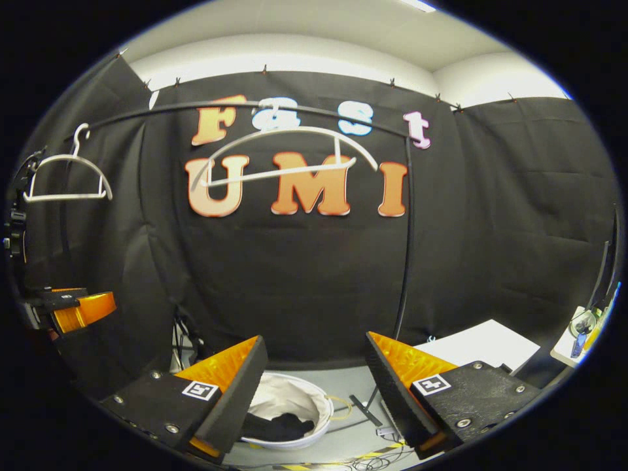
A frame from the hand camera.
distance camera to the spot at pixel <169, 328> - 85.1 centimetres.
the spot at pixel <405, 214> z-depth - 110.0 centimetres.
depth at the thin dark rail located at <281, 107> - 36.1 centimetres.
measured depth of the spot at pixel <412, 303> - 118.0 centimetres.
